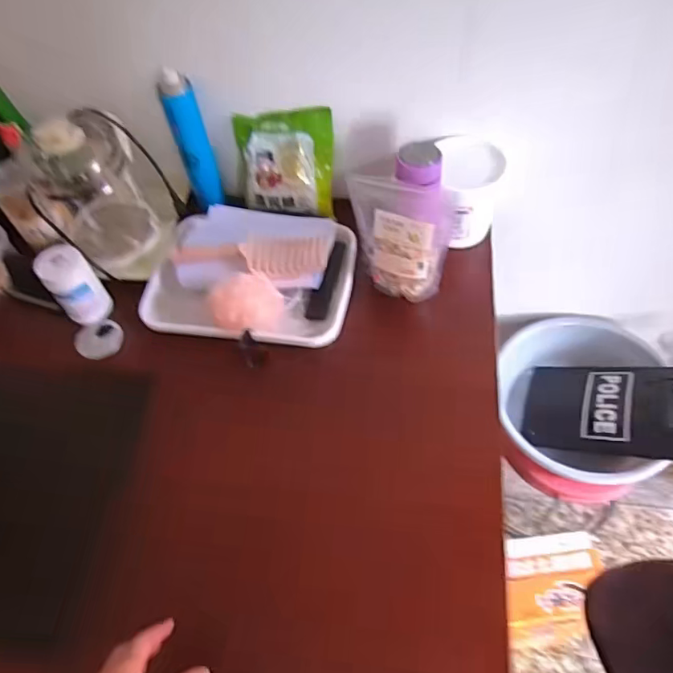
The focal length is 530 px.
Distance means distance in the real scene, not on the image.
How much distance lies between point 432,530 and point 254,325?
1.176 ft

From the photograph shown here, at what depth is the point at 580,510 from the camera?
1.337m

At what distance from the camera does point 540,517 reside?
4.444 ft

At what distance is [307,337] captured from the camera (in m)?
0.772

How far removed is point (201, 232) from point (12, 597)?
0.657 m

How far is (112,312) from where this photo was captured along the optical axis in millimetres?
851

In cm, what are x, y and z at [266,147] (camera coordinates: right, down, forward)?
(-11.3, -30.5, 85.4)

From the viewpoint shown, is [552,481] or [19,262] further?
[552,481]

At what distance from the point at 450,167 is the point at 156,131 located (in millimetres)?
650

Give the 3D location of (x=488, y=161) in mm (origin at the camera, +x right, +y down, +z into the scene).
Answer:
(231, -265, 805)

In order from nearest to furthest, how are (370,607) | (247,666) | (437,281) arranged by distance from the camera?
(247,666) < (370,607) < (437,281)

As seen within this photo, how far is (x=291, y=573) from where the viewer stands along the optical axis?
0.563 meters

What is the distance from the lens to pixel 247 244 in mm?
790

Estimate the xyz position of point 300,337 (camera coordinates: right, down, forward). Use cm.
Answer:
(-5.2, 0.2, 76.5)

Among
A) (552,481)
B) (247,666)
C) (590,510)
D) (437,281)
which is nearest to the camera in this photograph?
(247,666)

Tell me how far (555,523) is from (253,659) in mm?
1063

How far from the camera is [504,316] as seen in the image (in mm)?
1374

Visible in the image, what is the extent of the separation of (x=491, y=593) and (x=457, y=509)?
9.1 centimetres

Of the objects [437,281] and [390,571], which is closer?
[390,571]

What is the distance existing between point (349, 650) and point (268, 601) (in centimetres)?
9.9

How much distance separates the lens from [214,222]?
860 millimetres

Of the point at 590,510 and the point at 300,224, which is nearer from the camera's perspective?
the point at 300,224

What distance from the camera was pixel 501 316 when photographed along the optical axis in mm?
1377
